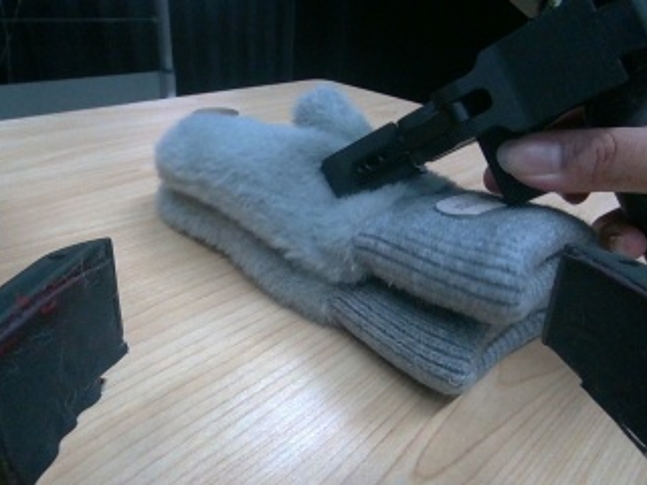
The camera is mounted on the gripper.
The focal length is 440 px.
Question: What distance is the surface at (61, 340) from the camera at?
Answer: Approx. 66 millimetres

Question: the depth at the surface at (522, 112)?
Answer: Approx. 146 millimetres

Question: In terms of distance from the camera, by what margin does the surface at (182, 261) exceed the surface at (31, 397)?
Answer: Approx. 169 millimetres

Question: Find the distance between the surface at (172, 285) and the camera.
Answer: Approx. 209 millimetres

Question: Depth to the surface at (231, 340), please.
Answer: Approx. 180 millimetres

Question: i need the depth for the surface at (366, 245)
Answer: Approx. 175 millimetres

